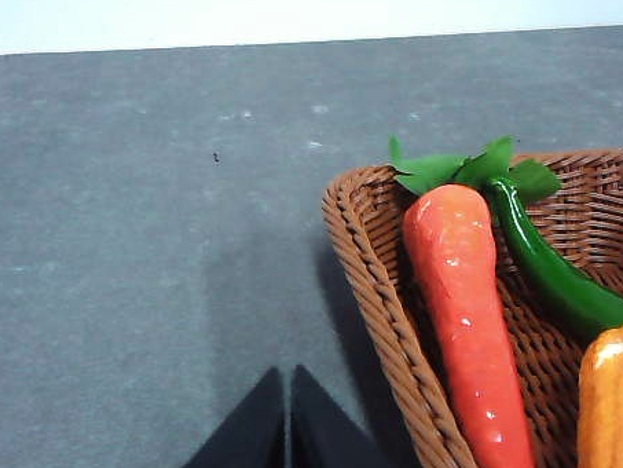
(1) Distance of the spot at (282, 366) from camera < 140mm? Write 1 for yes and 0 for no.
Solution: 0
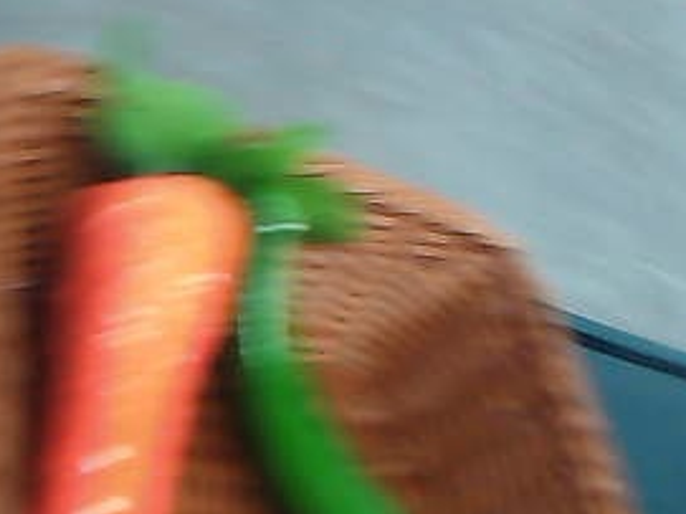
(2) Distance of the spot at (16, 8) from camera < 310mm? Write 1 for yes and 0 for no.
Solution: 0
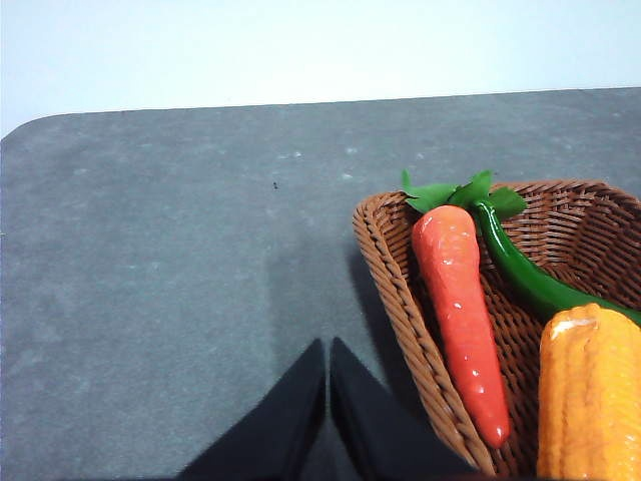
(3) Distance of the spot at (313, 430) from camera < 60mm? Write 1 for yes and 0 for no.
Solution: 0
